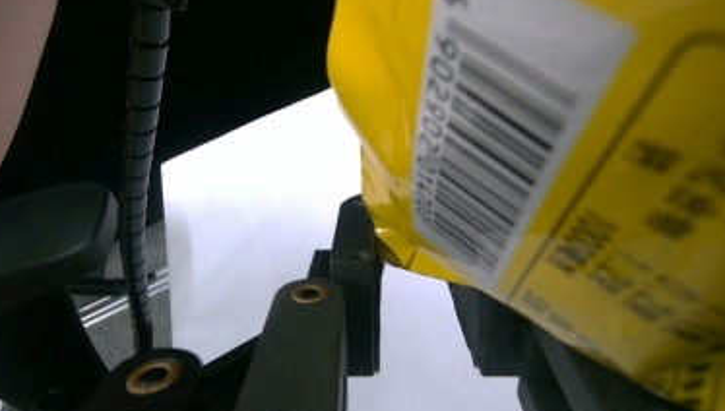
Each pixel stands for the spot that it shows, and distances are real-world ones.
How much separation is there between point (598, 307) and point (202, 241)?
0.296 meters

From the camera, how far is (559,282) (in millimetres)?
69

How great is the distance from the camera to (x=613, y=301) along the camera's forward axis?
0.208ft

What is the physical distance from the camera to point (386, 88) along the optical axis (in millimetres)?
63

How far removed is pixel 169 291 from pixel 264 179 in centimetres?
11.0

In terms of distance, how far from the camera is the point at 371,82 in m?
0.075

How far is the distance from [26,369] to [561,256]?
374 mm

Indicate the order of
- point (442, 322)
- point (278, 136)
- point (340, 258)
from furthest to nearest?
1. point (278, 136)
2. point (442, 322)
3. point (340, 258)

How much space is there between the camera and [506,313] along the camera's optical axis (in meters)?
0.082

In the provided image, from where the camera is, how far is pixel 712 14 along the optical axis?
40mm

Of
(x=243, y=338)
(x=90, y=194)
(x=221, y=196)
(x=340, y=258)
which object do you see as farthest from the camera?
(x=221, y=196)

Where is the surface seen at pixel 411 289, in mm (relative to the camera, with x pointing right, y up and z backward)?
(28, -48, -238)

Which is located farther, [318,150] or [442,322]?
[318,150]

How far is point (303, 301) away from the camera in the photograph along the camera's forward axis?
0.241 ft

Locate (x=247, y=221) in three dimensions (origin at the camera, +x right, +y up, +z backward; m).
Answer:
(-0.085, -0.012, -0.317)

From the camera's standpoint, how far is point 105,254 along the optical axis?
26.6cm

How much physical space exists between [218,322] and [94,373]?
0.168 m

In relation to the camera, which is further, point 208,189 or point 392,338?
point 208,189

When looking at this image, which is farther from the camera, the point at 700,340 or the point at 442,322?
the point at 442,322

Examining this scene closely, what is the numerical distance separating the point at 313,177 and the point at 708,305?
0.292m

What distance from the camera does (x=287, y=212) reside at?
31.3 centimetres

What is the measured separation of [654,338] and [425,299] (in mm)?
176

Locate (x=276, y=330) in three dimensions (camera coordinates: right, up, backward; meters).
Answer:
(-0.013, -0.020, -0.066)
